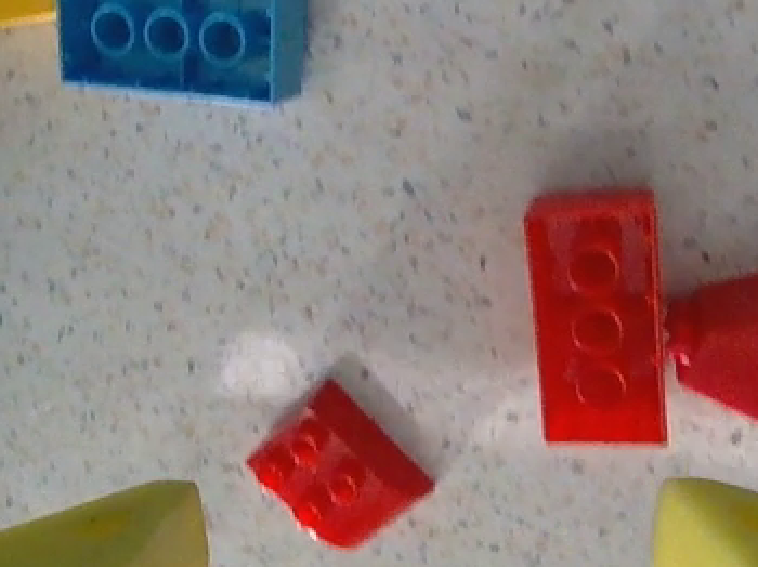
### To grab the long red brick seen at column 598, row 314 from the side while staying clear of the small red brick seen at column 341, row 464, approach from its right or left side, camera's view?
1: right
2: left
1

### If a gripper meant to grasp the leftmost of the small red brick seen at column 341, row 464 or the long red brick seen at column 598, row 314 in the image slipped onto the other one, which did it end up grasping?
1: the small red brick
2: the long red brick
2

